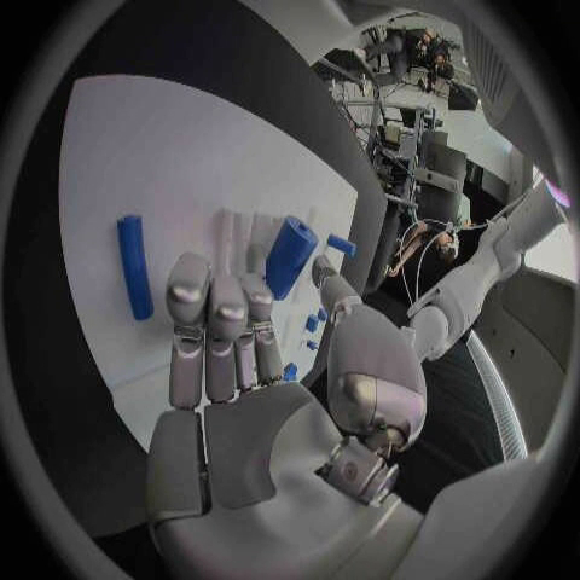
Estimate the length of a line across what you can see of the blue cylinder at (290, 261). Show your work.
Real size ≈ 3.1 cm
Endpoints: (271, 251), (303, 268)
Size in pixels = √((303 − 271)² + (268 − 251)²) = 36 px
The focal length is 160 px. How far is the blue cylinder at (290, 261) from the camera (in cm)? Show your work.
Distance = focal length × real size / size in pixels = 160 × 3.1 / 36 = 13.8 cm
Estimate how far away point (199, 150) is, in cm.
8.2
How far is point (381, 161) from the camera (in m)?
1.03
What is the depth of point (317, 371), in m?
0.53
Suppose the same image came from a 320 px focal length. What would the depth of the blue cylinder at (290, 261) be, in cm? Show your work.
Distance = focal length × real size / size in pixels = 320 × 3.1 / 36 = 27.6 cm
